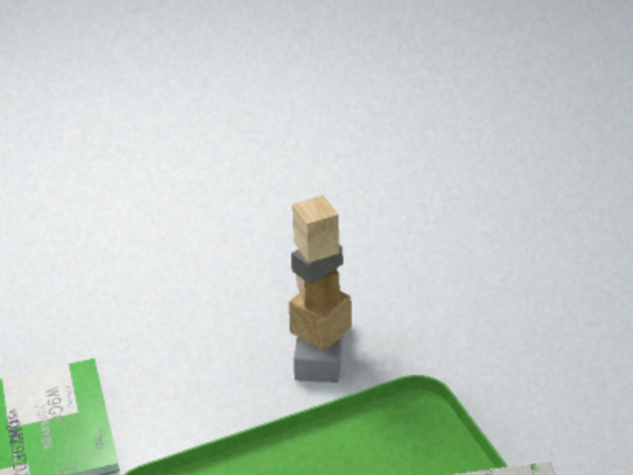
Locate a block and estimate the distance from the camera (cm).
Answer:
(316, 229), 97.5 cm

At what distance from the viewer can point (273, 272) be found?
1167 mm

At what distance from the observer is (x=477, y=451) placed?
0.98 m

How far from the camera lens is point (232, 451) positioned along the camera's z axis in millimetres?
986

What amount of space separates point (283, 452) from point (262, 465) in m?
0.02

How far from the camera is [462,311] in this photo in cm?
111.8

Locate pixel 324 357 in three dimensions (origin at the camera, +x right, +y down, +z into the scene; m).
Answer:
(0.007, 0.103, 1.035)

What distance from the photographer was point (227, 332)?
3.613 ft

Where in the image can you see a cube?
(321, 321)

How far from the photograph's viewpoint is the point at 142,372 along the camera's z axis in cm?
106.4

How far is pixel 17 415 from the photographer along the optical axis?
1.01 meters

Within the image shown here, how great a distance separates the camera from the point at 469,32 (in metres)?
1.53

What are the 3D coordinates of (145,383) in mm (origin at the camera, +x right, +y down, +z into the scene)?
(-150, 128, 1052)
